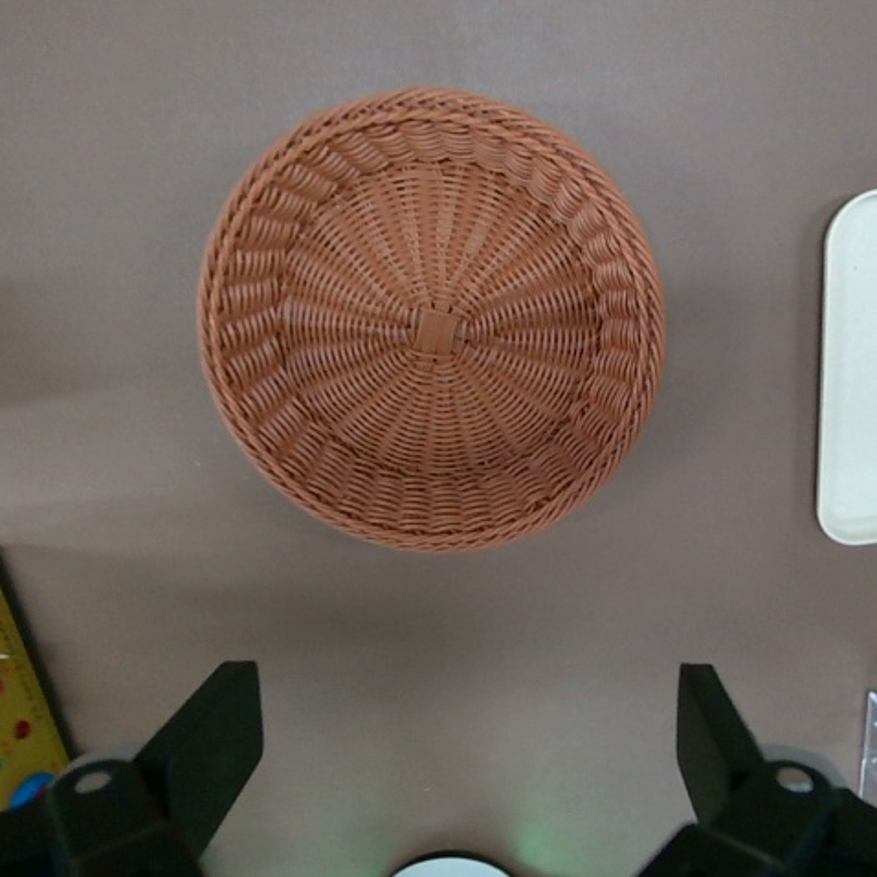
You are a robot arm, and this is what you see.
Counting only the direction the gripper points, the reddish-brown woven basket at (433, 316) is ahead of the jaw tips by 13 in.
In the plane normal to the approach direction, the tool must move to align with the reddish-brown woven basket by 2 in left and 3 in up.
